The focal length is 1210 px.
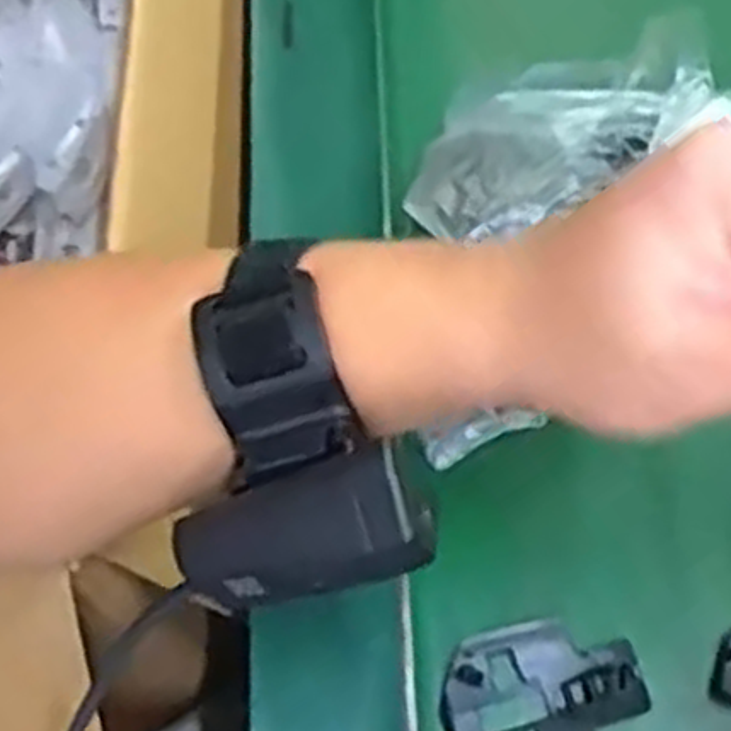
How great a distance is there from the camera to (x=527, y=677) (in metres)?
0.408

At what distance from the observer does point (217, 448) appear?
34.4 cm

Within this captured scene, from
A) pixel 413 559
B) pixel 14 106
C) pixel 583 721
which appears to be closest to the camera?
pixel 413 559

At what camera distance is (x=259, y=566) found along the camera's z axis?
330 mm

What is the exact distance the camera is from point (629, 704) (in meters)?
0.401

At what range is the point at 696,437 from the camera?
1.411 feet

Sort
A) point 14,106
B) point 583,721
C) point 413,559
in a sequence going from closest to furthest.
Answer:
point 413,559, point 583,721, point 14,106

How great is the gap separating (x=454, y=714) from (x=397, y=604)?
0.041 meters

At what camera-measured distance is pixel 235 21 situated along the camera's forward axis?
533 millimetres

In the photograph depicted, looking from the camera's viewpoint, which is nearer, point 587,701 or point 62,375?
point 62,375

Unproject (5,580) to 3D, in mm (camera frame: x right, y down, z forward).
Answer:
(-111, 67, 380)

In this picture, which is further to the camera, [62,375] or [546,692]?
[546,692]

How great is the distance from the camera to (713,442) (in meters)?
0.429

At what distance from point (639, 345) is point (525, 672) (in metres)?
0.161

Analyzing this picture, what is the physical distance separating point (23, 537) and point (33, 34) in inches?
11.02

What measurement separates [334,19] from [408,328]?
0.250m

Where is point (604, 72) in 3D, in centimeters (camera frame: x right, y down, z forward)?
(9.2, -11.2, 46.3)

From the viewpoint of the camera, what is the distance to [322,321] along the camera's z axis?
0.330 m

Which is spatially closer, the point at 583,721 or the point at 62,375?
the point at 62,375

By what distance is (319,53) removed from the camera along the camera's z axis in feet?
1.733

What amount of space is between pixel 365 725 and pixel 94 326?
16.4cm

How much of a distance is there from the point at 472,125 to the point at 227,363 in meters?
0.186

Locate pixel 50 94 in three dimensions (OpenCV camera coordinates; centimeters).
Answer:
(-14.1, -12.2, 55.2)
